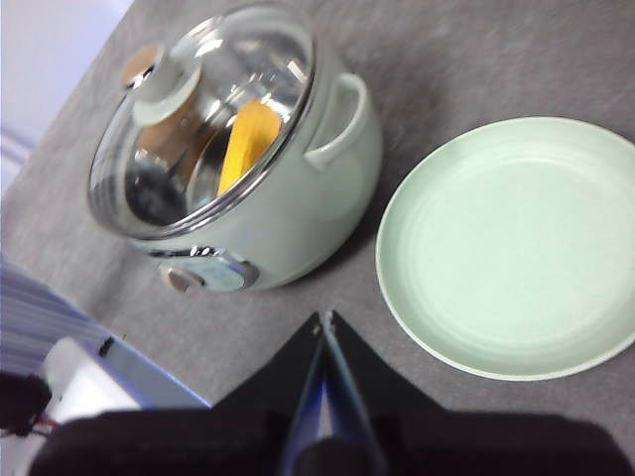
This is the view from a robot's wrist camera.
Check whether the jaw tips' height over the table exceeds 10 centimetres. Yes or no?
Yes
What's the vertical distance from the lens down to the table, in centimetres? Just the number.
33.2
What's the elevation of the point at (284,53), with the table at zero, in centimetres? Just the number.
10.4
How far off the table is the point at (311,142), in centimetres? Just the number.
12.2
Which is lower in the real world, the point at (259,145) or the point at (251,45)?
point at (259,145)
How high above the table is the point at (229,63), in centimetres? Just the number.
11.1
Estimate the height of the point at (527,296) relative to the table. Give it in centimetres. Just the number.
0.0
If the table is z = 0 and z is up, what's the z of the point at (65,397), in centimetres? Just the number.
0.0
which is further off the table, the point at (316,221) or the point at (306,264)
point at (316,221)
